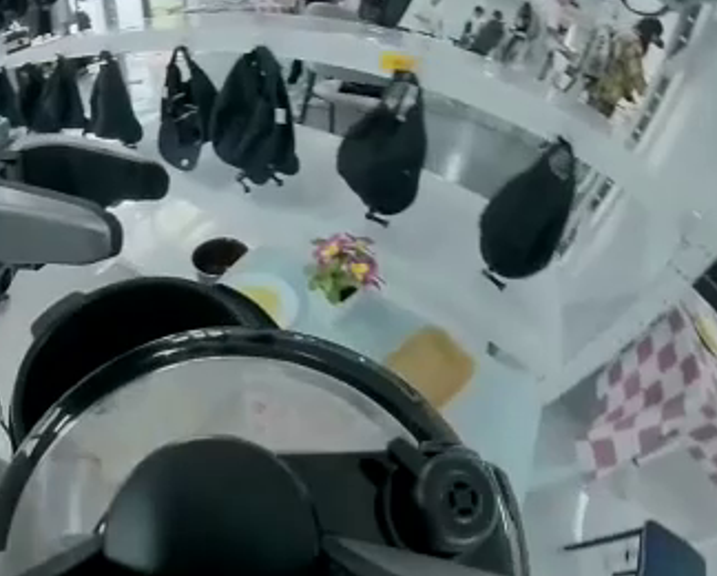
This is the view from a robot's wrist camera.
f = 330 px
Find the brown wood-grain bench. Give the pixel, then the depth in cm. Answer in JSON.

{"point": null, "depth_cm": null}

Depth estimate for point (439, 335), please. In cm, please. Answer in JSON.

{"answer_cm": 59.1}

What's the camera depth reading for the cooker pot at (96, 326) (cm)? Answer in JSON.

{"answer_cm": 25.5}

